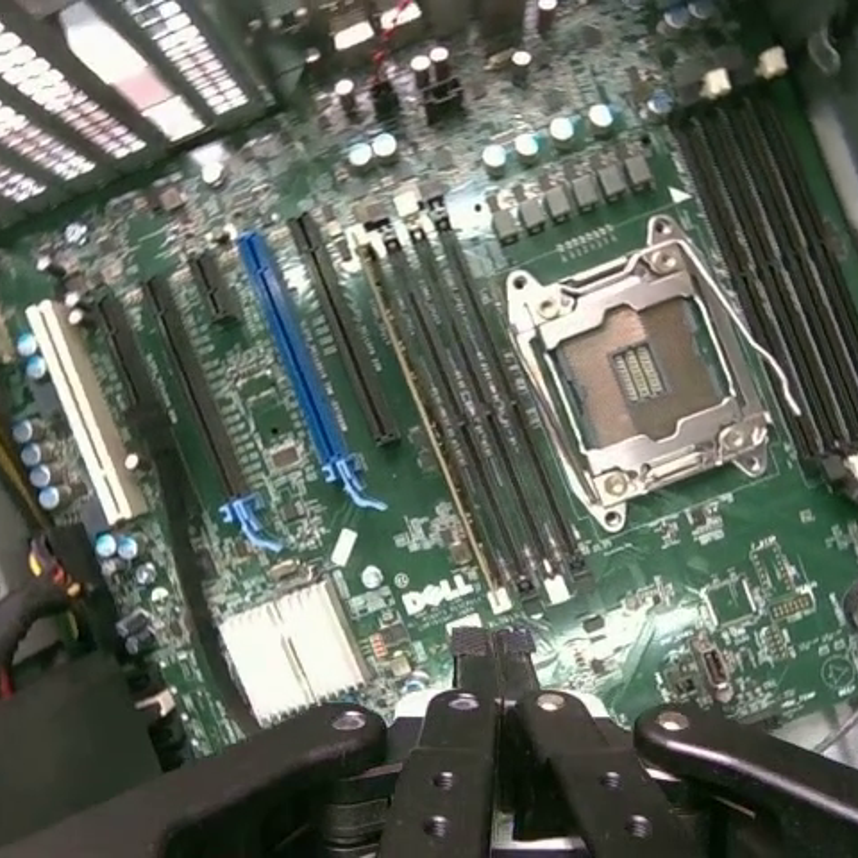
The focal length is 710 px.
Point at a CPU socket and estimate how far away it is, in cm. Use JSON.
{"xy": [628, 349], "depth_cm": 26.0}
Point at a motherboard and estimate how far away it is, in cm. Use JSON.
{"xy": [497, 338], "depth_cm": 26.5}
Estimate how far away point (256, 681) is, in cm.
26.4
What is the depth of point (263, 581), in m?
0.27
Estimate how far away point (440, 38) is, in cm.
26.3
